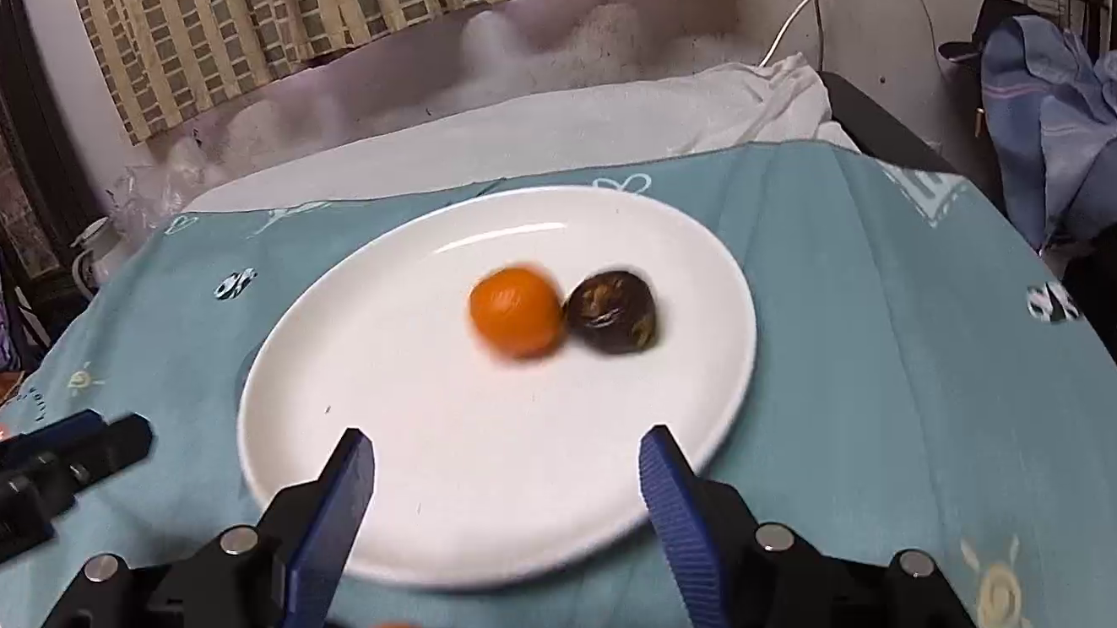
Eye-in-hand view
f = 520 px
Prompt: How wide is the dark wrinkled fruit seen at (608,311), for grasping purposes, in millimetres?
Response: My estimate is 42 millimetres.

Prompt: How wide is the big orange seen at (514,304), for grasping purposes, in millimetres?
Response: My estimate is 42 millimetres.

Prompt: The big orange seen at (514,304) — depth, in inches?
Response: The camera is 9.4 inches from the big orange seen at (514,304).

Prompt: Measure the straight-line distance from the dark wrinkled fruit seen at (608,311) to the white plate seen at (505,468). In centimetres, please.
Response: Around 8.3 centimetres, point to point.

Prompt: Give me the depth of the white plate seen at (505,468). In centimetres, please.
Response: Depth: 21.2 centimetres.

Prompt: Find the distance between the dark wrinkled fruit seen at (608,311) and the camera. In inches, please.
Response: It's about 9.2 inches away.

